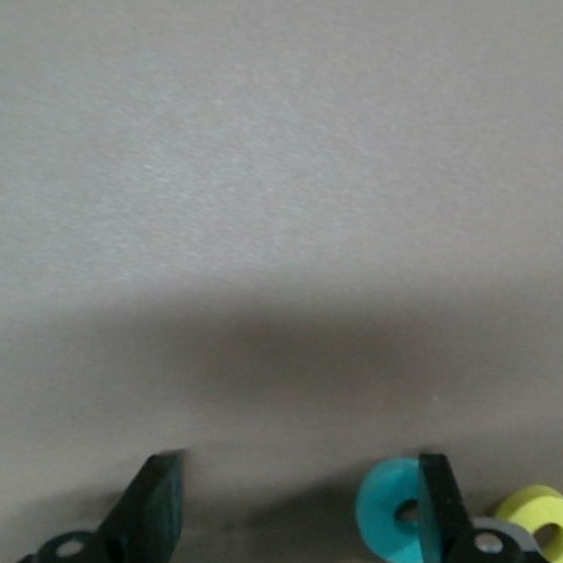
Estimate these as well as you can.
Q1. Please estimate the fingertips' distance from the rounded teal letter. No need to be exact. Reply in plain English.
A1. The rounded teal letter sits 3 cm from the gripper's fingertips.

